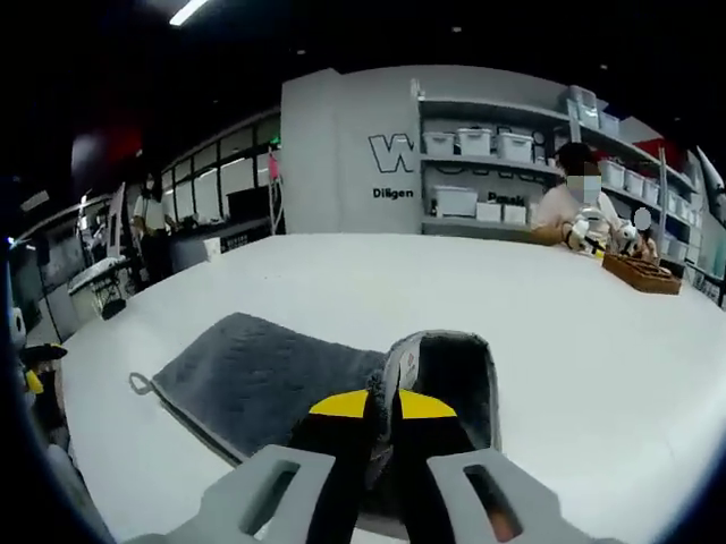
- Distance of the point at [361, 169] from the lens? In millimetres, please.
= 2552
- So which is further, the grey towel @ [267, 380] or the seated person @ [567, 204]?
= seated person
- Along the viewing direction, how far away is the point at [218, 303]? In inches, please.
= 17.5
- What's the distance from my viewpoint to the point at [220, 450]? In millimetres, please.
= 142
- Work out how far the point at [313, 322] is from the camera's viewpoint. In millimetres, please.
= 377
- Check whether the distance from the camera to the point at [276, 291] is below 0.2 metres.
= no
